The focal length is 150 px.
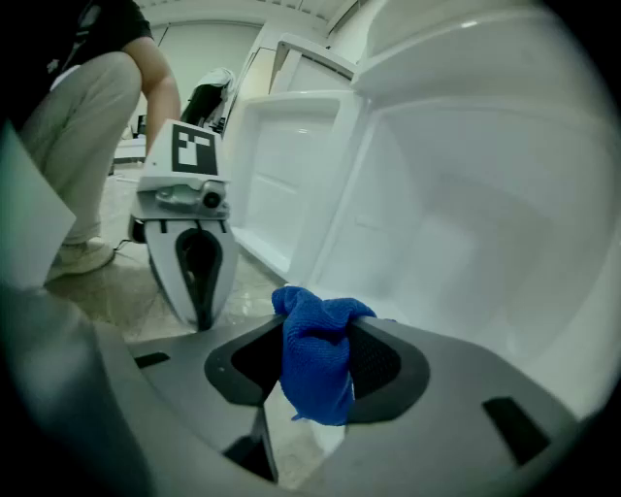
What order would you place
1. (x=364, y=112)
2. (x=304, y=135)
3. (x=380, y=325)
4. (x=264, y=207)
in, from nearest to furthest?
(x=380, y=325)
(x=364, y=112)
(x=304, y=135)
(x=264, y=207)

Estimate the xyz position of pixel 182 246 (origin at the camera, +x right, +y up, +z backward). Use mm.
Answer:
(-121, -1, -111)

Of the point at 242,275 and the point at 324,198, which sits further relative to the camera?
the point at 242,275

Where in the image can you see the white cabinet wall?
[456,223]

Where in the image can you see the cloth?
[316, 359]

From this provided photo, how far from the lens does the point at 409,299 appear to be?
24.5cm

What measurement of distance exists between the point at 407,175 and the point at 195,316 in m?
0.309

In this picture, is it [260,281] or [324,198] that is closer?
[324,198]

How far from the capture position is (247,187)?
33.8 cm

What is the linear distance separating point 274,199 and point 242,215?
12.3 centimetres

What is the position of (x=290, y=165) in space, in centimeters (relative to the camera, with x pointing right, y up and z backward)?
(-4.1, 15.7, -26.6)

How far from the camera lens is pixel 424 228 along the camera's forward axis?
0.758 feet

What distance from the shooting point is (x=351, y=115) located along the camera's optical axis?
0.158m

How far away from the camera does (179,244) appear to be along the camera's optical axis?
106 mm

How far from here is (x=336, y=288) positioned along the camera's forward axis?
10.98 inches

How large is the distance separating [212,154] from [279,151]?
0.181m

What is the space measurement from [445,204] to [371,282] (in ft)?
0.666

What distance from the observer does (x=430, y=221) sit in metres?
0.220

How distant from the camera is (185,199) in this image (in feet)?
0.363
